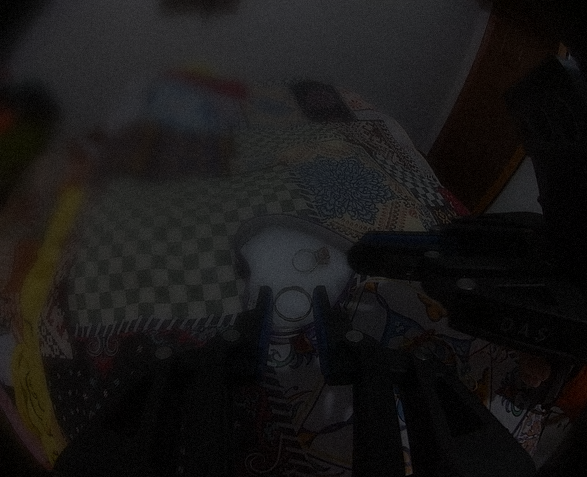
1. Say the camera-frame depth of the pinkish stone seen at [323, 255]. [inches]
7.0 in
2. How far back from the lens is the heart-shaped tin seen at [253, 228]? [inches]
7.4 in
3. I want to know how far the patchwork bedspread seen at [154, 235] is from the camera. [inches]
7.0 in
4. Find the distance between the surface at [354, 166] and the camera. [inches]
11.8 in
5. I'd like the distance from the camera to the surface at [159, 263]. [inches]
6.6 in
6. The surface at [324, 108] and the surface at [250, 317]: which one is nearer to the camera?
The surface at [250, 317]
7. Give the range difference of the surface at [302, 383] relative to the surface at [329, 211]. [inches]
-4.3 in
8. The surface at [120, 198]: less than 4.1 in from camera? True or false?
False
